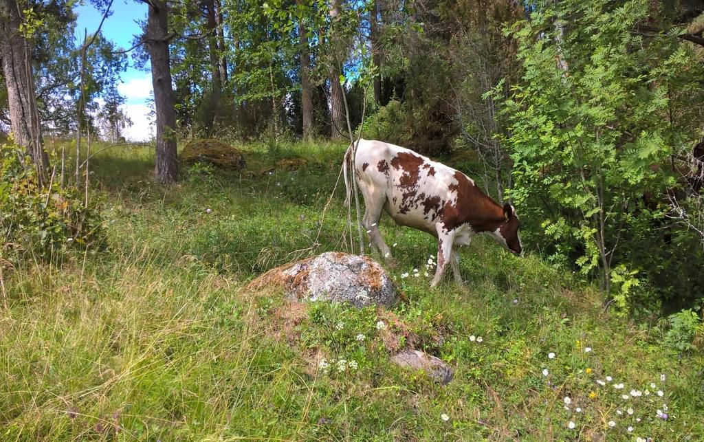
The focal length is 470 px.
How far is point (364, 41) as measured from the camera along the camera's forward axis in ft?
19.7

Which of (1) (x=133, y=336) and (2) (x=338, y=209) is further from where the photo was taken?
(2) (x=338, y=209)

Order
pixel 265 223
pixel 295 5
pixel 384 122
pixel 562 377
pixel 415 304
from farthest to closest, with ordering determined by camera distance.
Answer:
1. pixel 384 122
2. pixel 265 223
3. pixel 295 5
4. pixel 415 304
5. pixel 562 377

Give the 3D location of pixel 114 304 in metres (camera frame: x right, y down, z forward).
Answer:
(-1.92, 0.67, 3.77)

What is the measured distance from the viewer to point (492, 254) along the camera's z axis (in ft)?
25.0

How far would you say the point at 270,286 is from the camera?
469 centimetres

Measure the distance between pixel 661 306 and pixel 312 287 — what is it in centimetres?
466

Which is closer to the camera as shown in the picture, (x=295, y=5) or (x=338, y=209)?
(x=295, y=5)

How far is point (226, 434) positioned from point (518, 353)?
107 inches

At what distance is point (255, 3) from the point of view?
24.0ft

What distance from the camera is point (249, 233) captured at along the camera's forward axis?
6.85m

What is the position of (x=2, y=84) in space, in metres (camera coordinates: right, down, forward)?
(-10.31, -4.03, 13.74)

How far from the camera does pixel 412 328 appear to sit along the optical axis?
14.1 ft

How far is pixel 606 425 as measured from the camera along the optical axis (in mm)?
3418

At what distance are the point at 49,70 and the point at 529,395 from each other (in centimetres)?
1382

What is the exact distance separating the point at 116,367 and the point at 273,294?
5.65 feet

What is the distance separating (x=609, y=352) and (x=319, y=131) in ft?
52.3

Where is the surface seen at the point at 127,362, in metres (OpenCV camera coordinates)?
(-1.49, 0.94, 3.09)

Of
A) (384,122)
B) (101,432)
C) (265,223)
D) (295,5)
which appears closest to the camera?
(101,432)

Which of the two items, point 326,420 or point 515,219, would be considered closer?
point 326,420

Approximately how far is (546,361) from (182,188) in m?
7.94

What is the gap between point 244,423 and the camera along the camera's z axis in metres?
2.86

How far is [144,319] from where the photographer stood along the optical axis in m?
3.65
